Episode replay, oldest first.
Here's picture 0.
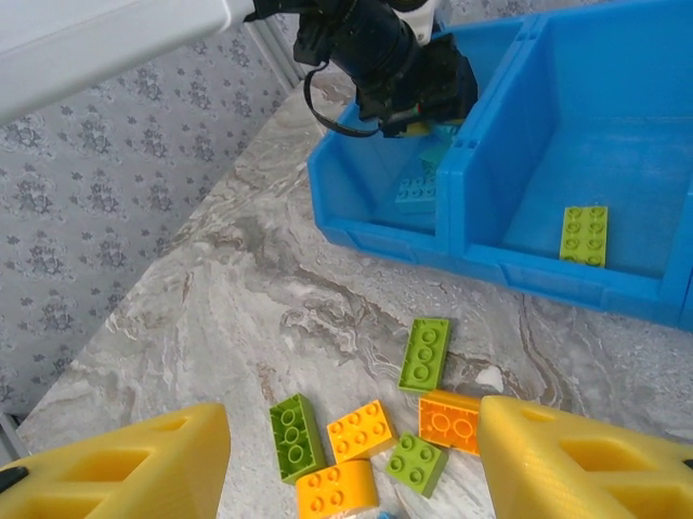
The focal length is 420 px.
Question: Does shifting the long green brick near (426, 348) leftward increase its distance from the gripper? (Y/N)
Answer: N

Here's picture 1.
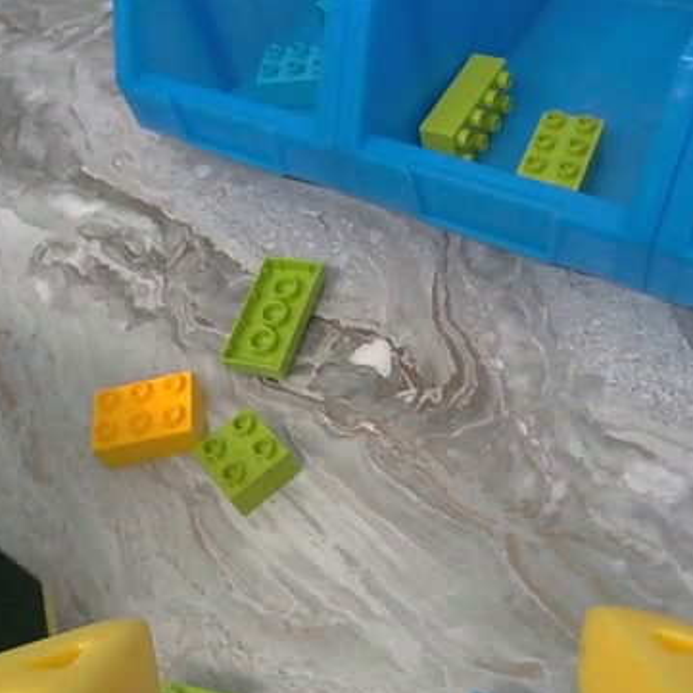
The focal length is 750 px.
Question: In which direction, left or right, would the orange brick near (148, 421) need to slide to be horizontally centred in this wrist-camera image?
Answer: right

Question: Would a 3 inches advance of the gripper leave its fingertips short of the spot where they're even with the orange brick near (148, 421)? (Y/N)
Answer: Y

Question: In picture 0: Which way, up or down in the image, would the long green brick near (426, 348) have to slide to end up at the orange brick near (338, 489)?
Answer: down

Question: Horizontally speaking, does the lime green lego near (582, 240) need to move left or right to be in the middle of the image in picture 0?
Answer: left

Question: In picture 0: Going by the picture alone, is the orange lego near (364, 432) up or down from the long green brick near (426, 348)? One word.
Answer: down

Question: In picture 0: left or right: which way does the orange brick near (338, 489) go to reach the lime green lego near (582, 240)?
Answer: right

